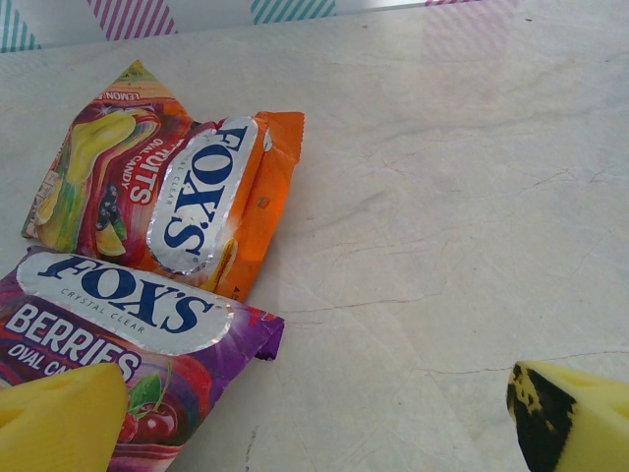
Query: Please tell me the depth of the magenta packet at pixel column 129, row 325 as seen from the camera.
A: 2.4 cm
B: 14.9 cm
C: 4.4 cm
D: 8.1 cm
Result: B
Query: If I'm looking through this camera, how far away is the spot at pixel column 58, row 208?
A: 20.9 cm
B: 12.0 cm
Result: A
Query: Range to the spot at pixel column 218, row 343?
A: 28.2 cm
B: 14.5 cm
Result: B
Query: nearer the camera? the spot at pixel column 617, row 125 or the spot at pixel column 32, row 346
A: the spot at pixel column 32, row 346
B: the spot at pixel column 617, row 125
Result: A
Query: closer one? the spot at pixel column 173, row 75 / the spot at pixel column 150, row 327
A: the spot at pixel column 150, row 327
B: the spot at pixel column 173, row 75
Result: A
